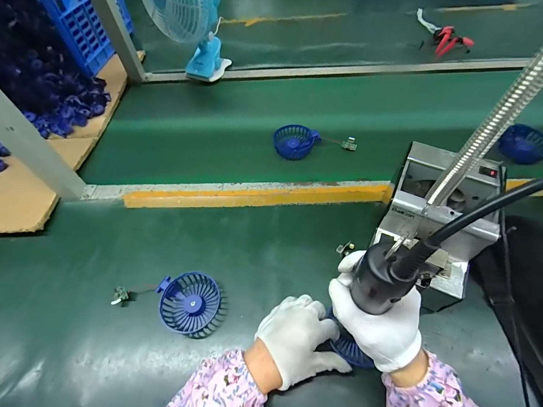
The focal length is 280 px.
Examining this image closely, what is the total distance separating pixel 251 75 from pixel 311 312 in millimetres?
692

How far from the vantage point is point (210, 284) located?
0.45 meters

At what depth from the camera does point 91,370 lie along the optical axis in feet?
1.28

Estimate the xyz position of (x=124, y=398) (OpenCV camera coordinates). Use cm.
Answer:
(-19.8, 26.2, 37.0)

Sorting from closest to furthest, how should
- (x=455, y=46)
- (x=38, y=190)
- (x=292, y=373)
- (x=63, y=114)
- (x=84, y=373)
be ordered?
(x=292, y=373)
(x=84, y=373)
(x=38, y=190)
(x=63, y=114)
(x=455, y=46)

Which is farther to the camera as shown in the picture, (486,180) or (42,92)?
(42,92)

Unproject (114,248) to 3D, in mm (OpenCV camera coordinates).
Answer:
(-285, 83, 502)

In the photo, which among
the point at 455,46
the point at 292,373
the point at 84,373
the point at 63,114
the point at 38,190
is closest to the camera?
the point at 292,373

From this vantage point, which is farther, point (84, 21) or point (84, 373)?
point (84, 21)

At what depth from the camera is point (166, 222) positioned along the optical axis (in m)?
0.53

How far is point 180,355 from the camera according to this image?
0.40 metres

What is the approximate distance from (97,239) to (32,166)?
16.6 cm

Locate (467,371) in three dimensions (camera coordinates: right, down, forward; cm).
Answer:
(26.1, 22.3, 36.6)

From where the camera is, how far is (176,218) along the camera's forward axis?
20.95 inches

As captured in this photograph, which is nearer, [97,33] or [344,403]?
[344,403]

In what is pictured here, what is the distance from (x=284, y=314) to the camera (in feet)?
1.20

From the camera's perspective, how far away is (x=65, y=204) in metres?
0.55

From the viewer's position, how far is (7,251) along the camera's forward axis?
1.664ft

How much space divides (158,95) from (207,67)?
0.17 meters

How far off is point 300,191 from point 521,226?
13.73 inches

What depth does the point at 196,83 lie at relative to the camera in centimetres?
80.0

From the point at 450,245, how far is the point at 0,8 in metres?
1.05

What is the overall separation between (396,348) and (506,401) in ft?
0.75
